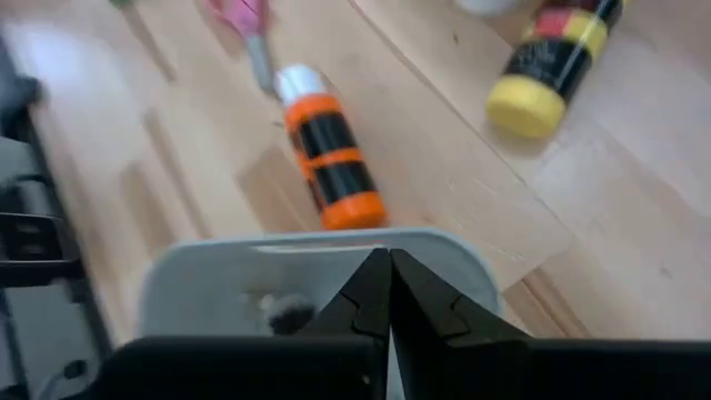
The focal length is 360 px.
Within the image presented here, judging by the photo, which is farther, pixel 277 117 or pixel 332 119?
pixel 277 117

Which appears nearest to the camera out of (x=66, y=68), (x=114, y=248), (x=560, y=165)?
(x=560, y=165)

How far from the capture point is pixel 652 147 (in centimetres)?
16.4

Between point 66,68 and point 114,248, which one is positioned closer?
point 114,248

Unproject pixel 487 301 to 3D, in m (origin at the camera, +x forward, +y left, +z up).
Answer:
(0.127, -0.046, -0.035)

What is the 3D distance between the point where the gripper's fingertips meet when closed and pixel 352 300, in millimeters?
39

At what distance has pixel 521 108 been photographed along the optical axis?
0.156m

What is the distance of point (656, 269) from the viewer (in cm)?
15.6

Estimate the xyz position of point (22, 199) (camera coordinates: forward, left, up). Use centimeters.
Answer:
(28.2, 26.3, 0.3)

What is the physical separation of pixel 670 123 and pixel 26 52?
52.3 cm

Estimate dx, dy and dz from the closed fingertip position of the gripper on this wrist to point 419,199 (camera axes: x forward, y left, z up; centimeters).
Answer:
(8.8, -2.4, 2.0)

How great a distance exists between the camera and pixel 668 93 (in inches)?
6.52

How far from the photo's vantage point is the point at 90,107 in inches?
12.14

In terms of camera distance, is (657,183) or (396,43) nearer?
(657,183)

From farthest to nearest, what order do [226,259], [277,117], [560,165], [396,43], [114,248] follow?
[114,248], [277,117], [396,43], [560,165], [226,259]

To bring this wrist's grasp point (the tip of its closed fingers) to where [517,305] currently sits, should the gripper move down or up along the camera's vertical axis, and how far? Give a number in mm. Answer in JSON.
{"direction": "down", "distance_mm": 30}

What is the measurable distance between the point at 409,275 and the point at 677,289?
14.3 cm

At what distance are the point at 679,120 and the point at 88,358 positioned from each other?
38.6 centimetres

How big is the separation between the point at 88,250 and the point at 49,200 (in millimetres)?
68

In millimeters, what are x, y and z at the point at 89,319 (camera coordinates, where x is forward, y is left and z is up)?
(266, 198, -87)

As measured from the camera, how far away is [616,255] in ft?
0.531

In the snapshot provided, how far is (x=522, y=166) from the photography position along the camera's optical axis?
18.2 centimetres

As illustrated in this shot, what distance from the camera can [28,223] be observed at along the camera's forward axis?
0.257 m

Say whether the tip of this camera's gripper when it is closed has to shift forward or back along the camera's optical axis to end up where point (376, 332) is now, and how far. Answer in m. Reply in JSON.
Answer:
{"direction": "back", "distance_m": 0.049}

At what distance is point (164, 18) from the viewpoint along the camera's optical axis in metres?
0.295

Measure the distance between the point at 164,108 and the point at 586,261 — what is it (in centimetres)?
29.4

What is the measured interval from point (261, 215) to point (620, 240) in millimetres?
193
